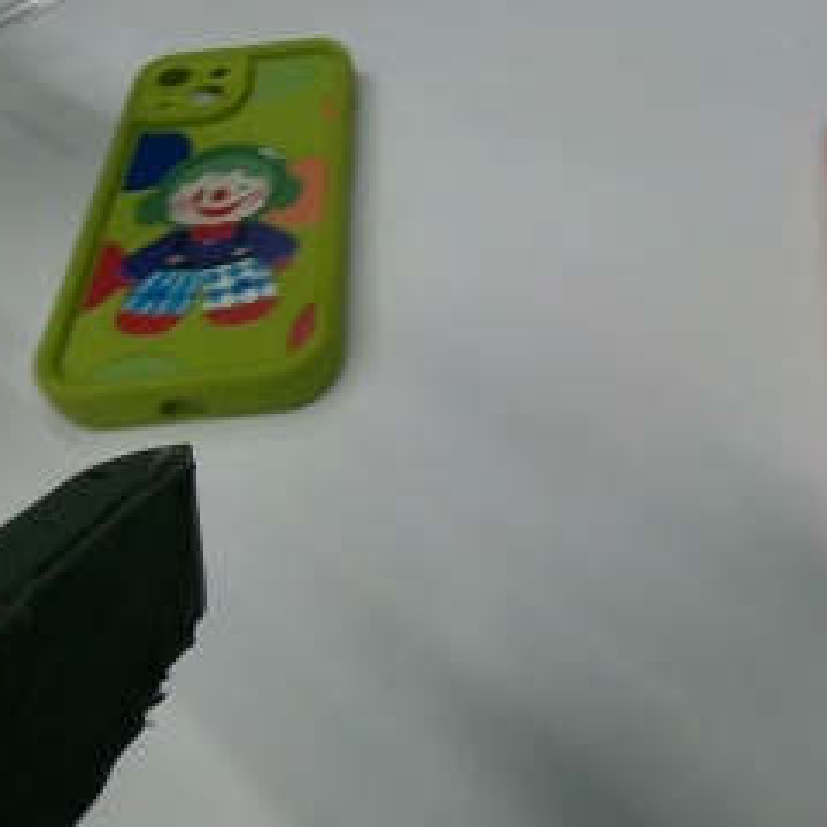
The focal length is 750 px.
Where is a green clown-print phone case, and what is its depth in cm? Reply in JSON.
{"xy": [194, 332], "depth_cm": 18.7}
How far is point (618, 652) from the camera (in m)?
0.145
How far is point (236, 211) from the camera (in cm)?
21.3
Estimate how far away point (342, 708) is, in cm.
14.3
